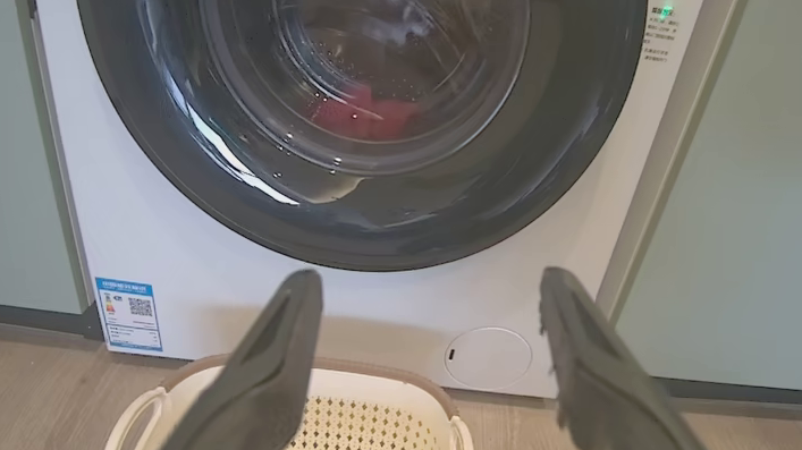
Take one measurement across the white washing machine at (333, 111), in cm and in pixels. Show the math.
True size: about 60.3 cm
Edge pixels: (55, 111), (661, 111)
Size in the image = 661 - 55 = 606 px
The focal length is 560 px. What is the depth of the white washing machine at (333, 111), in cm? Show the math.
Distance = focal length * true size / size in the image = 560 * 60.3 / 606 = 55.7 cm
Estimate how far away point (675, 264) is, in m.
0.649
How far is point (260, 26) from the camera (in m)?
0.532
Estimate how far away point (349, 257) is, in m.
0.585
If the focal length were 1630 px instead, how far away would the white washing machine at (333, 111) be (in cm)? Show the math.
Distance = focal length * true size / size in the image = 1630 * 60.3 / 606 = 162.2 cm
